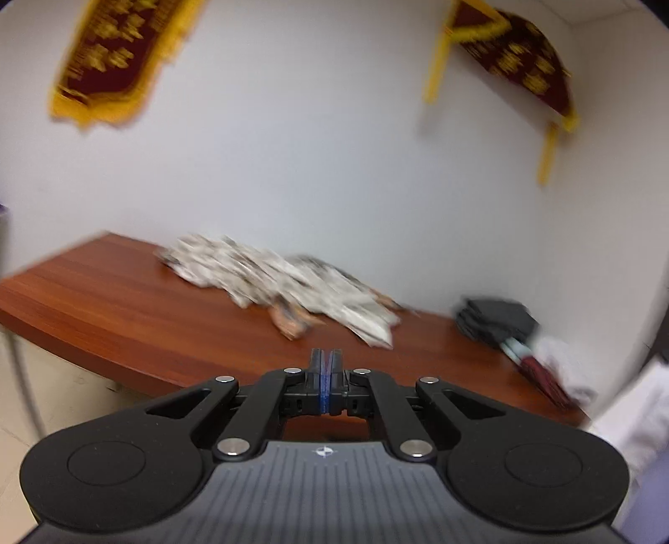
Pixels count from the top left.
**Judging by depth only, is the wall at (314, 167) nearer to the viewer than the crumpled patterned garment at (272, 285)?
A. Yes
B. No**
B

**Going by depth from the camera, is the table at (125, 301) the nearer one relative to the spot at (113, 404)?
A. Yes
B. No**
A

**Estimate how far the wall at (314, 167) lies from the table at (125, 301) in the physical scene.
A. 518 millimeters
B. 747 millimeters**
B

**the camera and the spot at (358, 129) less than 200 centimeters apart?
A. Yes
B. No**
A

